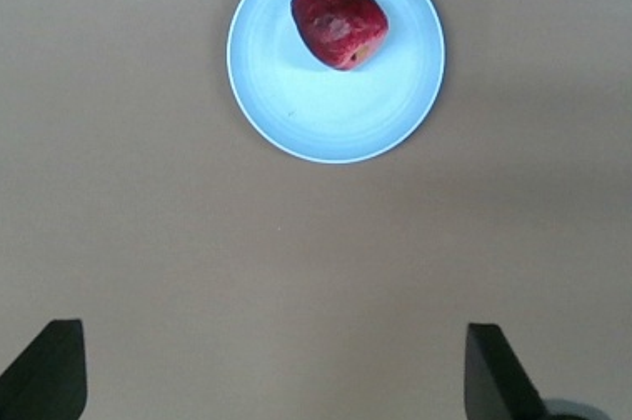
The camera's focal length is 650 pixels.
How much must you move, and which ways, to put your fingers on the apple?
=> It's 3.1 cm right, 10.8 cm up and 38.9 cm forward.
